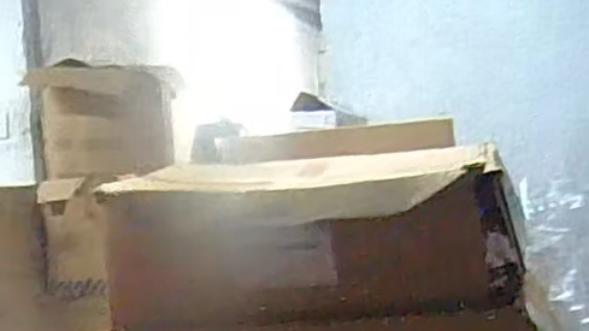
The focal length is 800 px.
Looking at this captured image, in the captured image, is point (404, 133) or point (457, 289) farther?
point (404, 133)

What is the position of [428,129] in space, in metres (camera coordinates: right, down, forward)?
(0.338, -0.091, 2.017)

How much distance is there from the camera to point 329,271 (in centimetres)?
107.6

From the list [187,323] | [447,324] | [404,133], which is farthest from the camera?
[404,133]

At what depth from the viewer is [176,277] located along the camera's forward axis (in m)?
1.155

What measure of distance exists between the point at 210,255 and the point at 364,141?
3.961 feet

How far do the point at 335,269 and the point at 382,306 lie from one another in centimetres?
7.9

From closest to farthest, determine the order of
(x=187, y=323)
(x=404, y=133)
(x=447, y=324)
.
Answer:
1. (x=447, y=324)
2. (x=187, y=323)
3. (x=404, y=133)

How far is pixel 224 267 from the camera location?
1.127 metres

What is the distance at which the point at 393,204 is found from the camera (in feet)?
3.429

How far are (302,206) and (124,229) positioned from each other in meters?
0.282

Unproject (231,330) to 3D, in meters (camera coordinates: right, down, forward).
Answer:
(-0.088, 0.231, 1.122)

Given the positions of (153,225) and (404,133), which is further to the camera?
(404,133)

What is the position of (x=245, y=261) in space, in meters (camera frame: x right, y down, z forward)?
(-0.069, 0.135, 1.118)

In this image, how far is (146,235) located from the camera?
1.169m

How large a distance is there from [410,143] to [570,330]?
3.310ft

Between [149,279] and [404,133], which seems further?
[404,133]

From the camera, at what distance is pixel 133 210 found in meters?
1.172

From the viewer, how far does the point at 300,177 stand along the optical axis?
4.399 ft

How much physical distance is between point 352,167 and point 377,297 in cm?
35.3

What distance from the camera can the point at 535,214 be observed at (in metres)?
1.470

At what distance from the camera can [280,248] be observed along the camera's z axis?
43.17 inches

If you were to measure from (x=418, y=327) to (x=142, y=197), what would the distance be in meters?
0.435
